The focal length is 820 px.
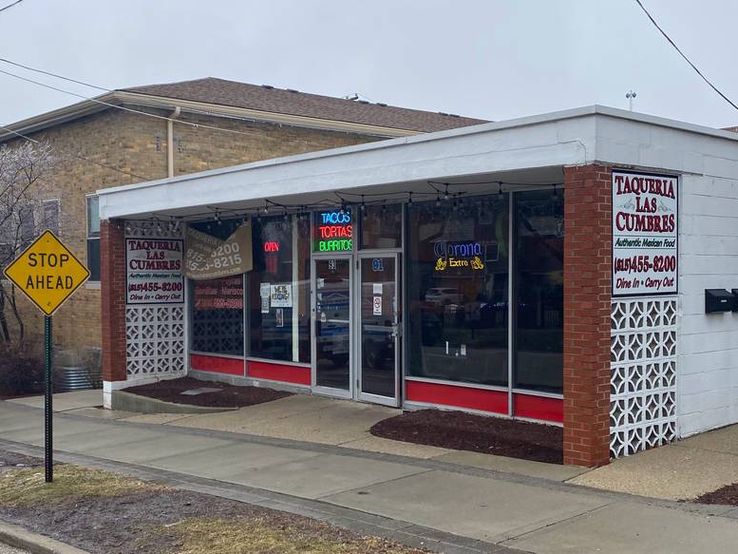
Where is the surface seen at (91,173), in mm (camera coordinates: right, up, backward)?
(-6463, 2413, -19068)

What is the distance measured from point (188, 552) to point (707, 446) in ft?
18.6

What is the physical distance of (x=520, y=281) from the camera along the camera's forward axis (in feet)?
34.5

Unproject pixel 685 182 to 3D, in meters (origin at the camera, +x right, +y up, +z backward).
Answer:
(3.48, 1.04, -9.04)

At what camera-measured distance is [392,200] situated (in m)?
12.1

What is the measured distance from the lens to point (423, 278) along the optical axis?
11824mm

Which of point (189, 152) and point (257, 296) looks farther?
point (189, 152)

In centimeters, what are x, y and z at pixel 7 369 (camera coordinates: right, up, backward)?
(-751, -191, -1697)

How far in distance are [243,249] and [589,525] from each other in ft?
31.4

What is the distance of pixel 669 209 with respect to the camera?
8888 mm

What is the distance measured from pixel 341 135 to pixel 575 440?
14919mm

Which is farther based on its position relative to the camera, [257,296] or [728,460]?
[257,296]

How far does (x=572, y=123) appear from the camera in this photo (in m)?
8.13

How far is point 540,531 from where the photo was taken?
636 centimetres

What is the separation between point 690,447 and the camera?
29.0ft

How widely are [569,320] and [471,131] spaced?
2.36 metres

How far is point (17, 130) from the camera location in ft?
70.2

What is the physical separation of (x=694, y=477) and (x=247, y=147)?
14.4 m

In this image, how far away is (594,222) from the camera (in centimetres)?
804

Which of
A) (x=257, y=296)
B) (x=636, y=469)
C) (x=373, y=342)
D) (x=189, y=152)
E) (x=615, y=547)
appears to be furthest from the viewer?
(x=189, y=152)

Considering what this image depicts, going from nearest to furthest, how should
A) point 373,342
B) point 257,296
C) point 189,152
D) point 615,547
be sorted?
point 615,547
point 373,342
point 257,296
point 189,152

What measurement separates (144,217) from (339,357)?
4.70m
